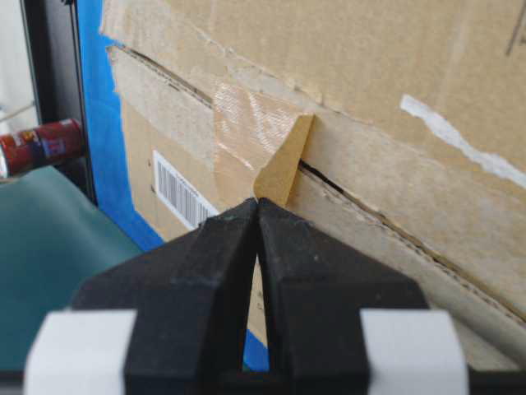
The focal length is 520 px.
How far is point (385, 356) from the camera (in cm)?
6.3
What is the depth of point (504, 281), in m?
0.114
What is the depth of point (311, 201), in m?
0.160
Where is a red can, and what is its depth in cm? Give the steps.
Pixel: (36, 146)
Edges: (35, 128), (44, 165)
Apparent size = sqrt((44 - 35)^2 + (165 - 128)^2) = 38 px
Real size ≈ 4.4 cm
Distance from the camera = focal length * real size / apparent size = 520 * 4.4 / 38 = 60.2 cm
